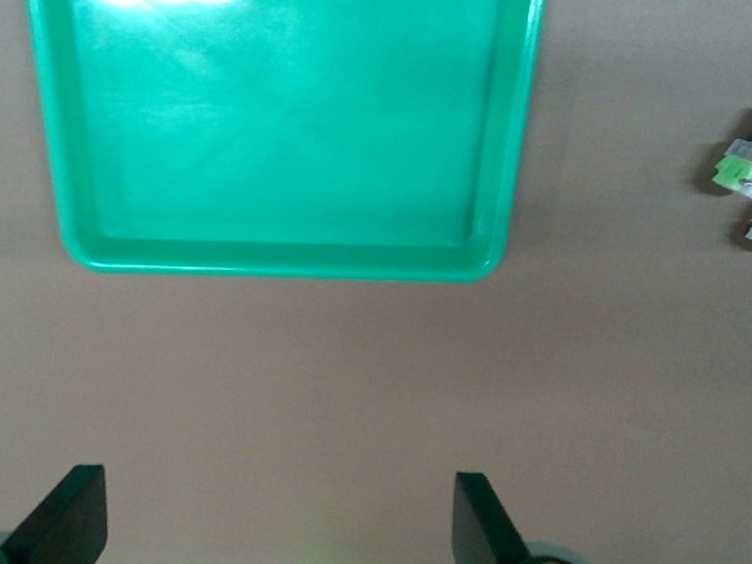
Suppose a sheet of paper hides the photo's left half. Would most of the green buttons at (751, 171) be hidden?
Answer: no
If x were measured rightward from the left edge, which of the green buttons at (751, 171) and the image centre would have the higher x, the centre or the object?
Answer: the object
